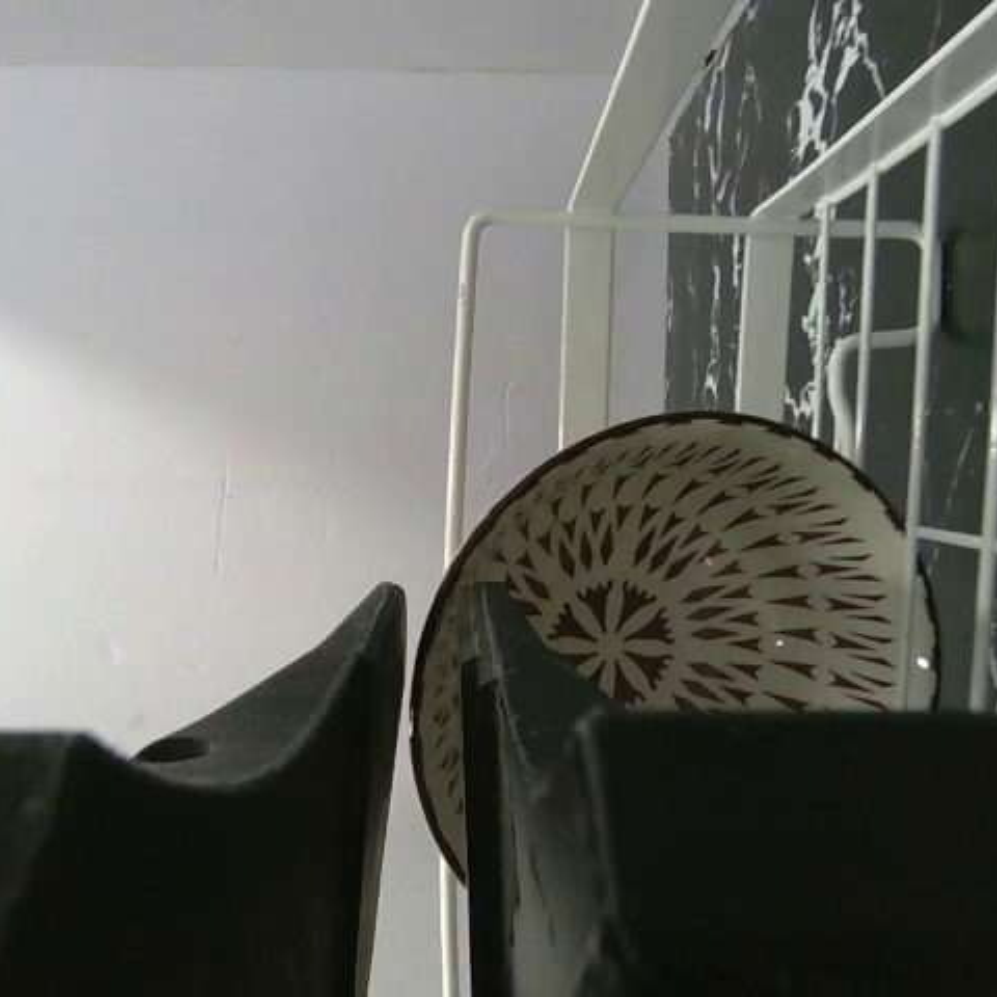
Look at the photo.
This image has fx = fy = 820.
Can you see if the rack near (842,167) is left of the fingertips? No.
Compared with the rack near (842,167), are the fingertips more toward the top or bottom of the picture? The fingertips are nearer the bottom of the picture than the rack near (842,167).
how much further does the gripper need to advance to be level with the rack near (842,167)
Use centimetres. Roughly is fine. The rack near (842,167): 12 centimetres.
